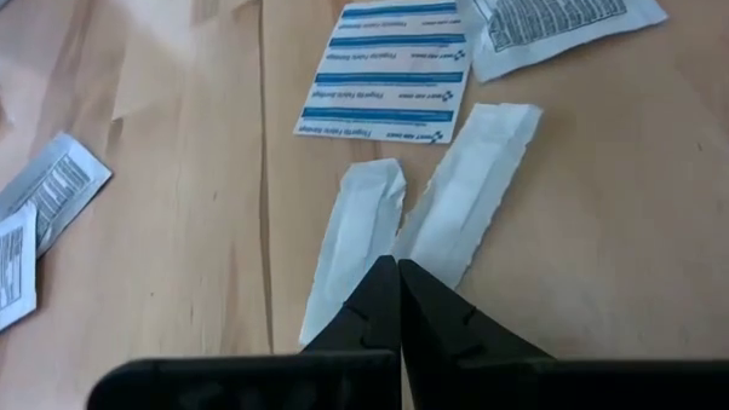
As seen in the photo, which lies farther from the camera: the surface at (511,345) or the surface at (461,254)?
surface at (461,254)
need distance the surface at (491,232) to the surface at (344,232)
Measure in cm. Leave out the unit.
5.1
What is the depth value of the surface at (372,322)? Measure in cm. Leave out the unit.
7.0
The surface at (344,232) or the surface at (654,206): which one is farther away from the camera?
surface at (344,232)
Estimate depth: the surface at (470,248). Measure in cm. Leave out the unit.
12.5
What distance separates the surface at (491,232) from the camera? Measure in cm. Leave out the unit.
12.6
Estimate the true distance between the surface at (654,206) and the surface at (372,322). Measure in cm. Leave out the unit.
9.6
